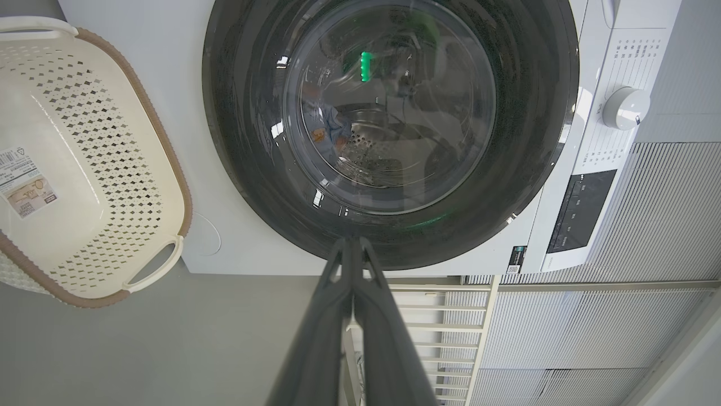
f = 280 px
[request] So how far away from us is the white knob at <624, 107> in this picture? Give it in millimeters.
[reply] Depth: 320 mm.
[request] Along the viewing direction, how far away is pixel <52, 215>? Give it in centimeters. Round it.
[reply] 35 cm.
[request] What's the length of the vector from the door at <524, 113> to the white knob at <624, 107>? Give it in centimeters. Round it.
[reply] My estimate is 12 cm.
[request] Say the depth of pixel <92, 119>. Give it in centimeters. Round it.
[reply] Roughly 37 cm.
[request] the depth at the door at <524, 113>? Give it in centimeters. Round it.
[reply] I'd estimate 33 cm.
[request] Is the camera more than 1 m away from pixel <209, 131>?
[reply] no
